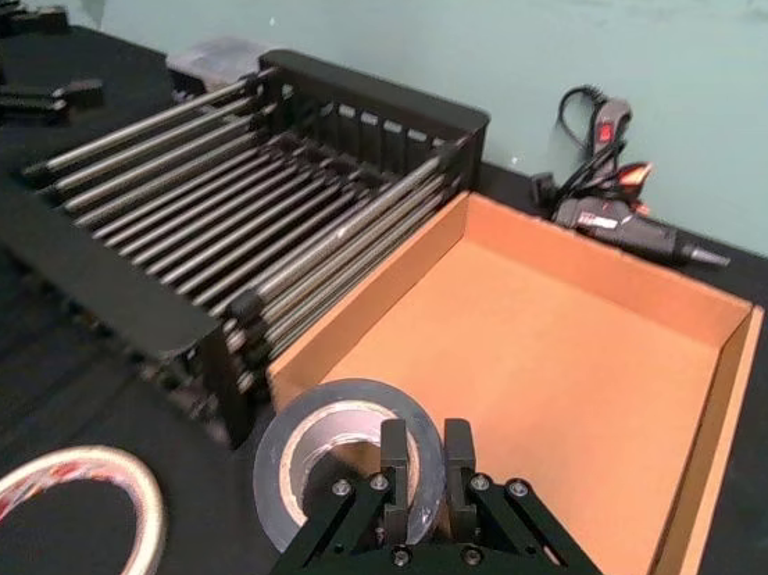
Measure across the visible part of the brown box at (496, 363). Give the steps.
Real span ~ 20.2 cm
Edge pixels: (343, 300), (727, 459)
Span in the image = sqrt((727 - 343)**2 + (459 - 300)**2) = 416 px
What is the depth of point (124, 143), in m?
0.383
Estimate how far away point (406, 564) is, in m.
0.119
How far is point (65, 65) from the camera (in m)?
0.676
